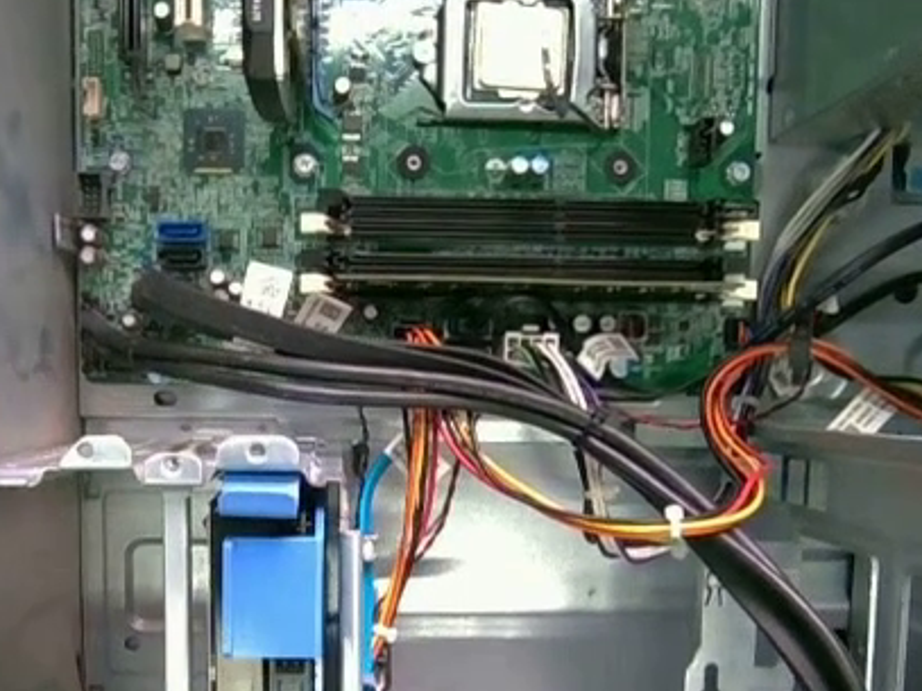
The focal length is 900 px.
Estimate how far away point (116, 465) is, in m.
0.188
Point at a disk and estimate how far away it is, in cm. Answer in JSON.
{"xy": [266, 581], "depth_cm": 19.2}
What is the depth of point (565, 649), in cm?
35.7
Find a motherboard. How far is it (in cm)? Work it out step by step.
Position in the image: (497, 121)
Opposite edges: (77, 142), (754, 152)
Size in pixels = √((754 - 77)² + (152 - 142)²) = 677 px
Actual size ≈ 24.5 cm
Depth = focal length × actual size / size in pixels = 900 × 24.5 / 677 = 32.6 cm
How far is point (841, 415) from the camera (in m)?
0.296
